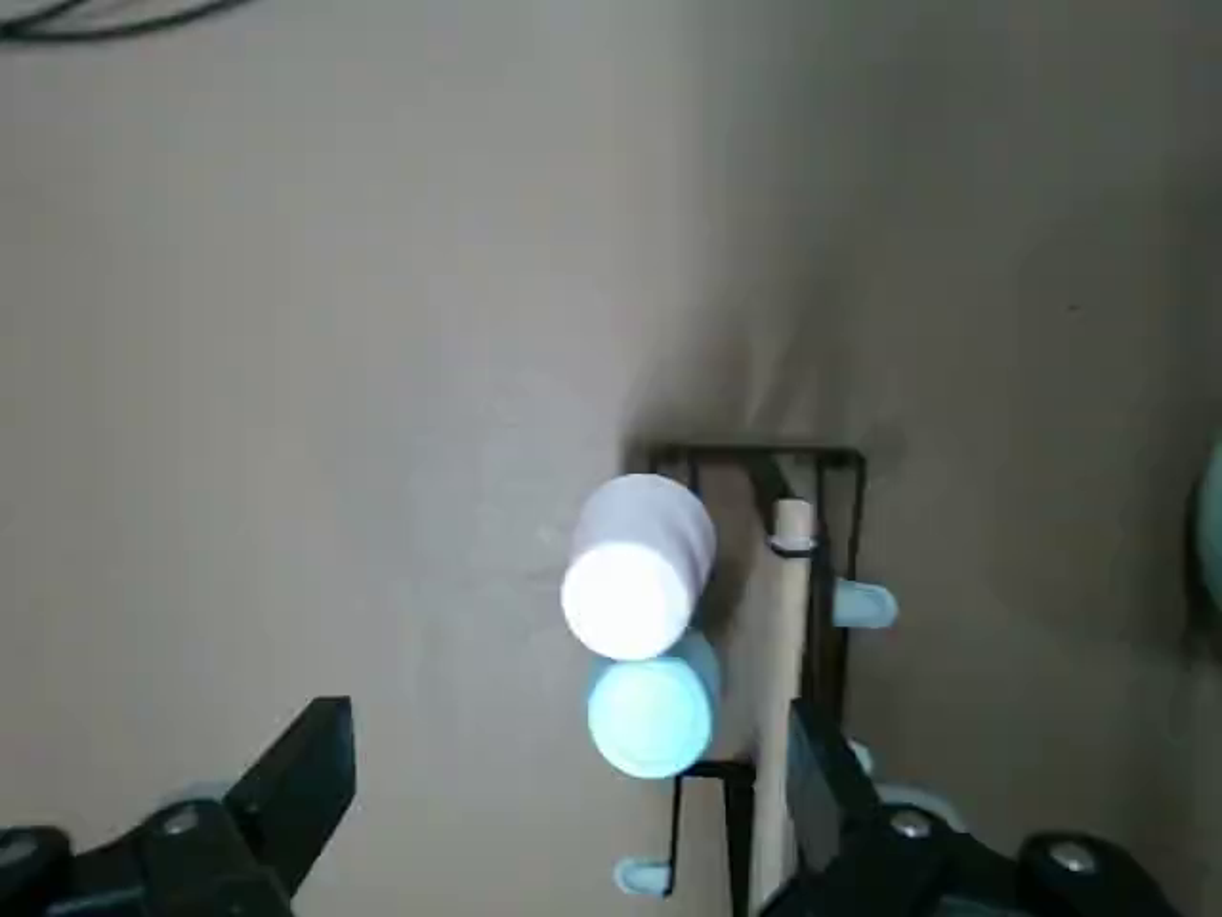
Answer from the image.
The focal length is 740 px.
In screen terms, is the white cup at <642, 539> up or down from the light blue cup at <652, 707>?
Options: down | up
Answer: up
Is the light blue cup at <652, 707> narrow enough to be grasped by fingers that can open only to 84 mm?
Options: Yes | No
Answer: Yes
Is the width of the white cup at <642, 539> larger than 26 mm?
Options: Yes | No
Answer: Yes
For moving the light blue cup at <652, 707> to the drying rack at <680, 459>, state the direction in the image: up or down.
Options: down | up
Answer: up
